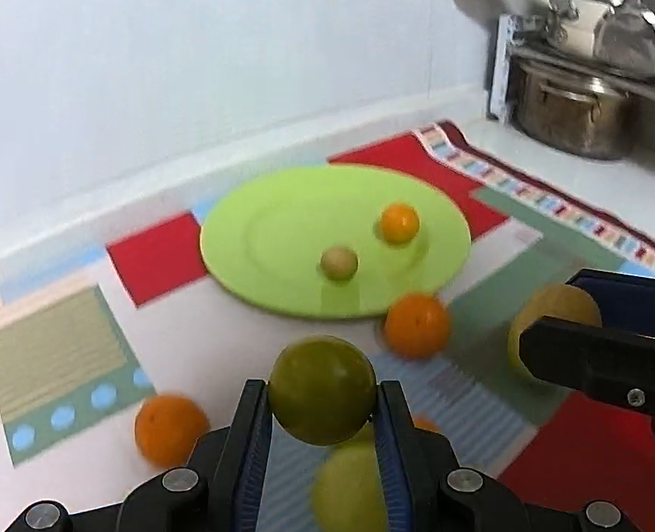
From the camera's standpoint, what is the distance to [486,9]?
1.859 ft

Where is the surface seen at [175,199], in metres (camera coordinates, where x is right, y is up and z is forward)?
(-0.138, 0.061, 0.401)

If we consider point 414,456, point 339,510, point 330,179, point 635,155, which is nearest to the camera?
point 414,456

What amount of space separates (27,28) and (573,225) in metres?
0.510

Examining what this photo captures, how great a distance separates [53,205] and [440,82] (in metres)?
0.495

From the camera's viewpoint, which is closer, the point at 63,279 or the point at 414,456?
the point at 414,456

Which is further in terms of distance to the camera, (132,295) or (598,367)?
(132,295)

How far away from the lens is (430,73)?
563 millimetres

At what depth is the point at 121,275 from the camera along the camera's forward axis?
35.1 cm

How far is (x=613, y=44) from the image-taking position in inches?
17.95

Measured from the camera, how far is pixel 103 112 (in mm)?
336

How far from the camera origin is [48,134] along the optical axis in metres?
0.312

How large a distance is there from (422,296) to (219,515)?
0.726ft

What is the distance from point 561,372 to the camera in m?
0.110

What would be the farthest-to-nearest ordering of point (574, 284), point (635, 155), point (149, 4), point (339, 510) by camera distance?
point (635, 155) → point (149, 4) → point (339, 510) → point (574, 284)

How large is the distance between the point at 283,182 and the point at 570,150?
401mm

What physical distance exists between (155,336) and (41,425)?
0.336 ft

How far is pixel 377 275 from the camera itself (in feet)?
1.134

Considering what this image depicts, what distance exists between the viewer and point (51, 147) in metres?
0.319

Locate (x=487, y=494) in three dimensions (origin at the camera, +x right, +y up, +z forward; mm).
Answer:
(29, -41, 72)

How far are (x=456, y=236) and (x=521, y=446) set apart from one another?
0.606ft

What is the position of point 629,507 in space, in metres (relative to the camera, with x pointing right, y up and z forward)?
(0.165, -0.130, 0.187)

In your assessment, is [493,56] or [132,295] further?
[493,56]
